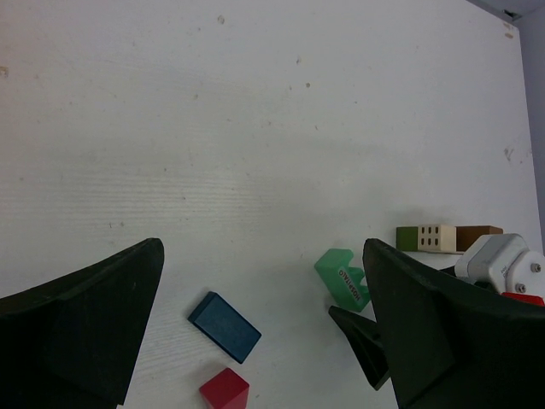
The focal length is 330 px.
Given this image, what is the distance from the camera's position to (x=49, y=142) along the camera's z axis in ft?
0.782

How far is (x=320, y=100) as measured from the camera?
1.216 ft

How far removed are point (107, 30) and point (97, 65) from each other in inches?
1.23

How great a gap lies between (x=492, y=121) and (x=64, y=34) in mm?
621

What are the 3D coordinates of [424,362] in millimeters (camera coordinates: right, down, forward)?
(42, 43, 89)

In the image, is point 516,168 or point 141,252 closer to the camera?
point 141,252

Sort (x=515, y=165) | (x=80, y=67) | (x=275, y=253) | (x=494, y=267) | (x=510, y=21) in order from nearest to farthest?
(x=494, y=267), (x=80, y=67), (x=275, y=253), (x=515, y=165), (x=510, y=21)

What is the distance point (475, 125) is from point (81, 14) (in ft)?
1.812

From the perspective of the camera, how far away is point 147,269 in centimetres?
13.1

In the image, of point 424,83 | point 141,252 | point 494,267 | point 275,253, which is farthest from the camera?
point 424,83

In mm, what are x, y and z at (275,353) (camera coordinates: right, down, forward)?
(3, 142, 315)

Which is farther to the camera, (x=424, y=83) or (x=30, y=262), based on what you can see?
(x=424, y=83)

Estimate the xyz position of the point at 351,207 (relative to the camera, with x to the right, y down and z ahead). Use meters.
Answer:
(0.091, 0.003, 0.380)

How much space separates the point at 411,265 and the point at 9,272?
0.247m

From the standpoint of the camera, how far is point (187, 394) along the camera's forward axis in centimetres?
27.0

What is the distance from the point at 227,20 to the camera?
0.320 m

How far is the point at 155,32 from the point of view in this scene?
0.284 metres

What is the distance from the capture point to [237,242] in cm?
30.5

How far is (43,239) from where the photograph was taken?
231 mm

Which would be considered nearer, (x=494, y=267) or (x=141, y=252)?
(x=141, y=252)

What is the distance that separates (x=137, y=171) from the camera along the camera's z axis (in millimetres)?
267

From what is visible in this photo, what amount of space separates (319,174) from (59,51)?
250 mm

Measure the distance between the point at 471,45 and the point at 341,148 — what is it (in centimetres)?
36.9
